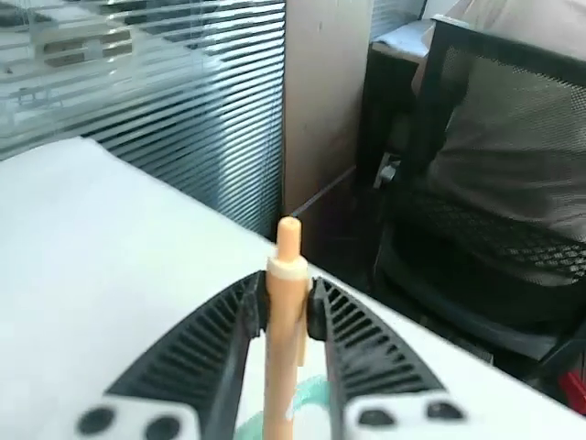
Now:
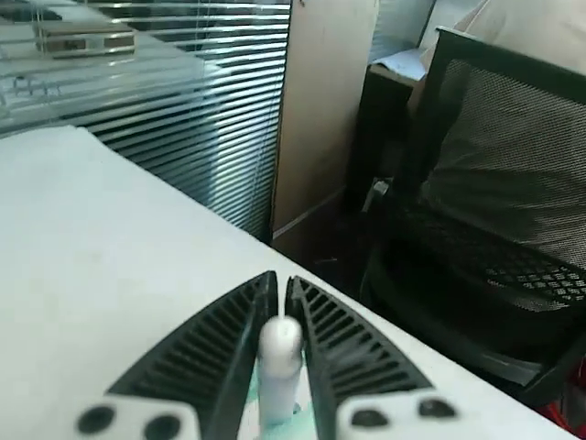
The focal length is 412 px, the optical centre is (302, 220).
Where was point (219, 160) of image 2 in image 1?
[226, 152]
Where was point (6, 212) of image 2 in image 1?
[25, 231]
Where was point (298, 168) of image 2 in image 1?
[305, 153]
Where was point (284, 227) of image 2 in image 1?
[297, 210]
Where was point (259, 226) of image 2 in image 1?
[272, 210]
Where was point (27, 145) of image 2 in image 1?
[39, 159]
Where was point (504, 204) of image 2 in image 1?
[513, 183]
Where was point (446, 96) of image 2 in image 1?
[449, 79]
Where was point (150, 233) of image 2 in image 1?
[163, 242]
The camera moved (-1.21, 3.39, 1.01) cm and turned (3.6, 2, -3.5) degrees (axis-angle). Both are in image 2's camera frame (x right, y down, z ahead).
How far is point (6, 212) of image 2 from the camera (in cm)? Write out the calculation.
Match in image 1: (25, 231)
Lens distortion: small
With the camera's turn undone = (25, 231) rotated by (-3.6, -2, 3.5) degrees = (2, 240)
Disparity in y = 240 - 212 = 28 px
Pixels from centre = 240 - 220 = 20 px
Depth = (focal length * move down - pixels from centre * move ahead) / disparity = (412 * 3.39 - 20 * 1.01) / 28 = (1396.68 - 20.2) / 28 = 1376.48 / 28 = 49.2 cm
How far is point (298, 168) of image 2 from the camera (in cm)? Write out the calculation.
Match in image 1: (305, 153)
Lens distortion: small
With the camera's turn undone = (305, 153) rotated by (-3.6, -2, 3.5) degrees = (294, 179)
Disparity in y = 179 - 168 = 11 px
Pixels from centre = 179 - 220 = -41 px
Depth = (focal length * move down - pixels from centre * move ahead) / disparity = (412 * 3.39 - (-41) * 1.01) / 11 = (1396.68 - (-41.41)) / 11 = 1438.09 / 11 = 130.7 cm
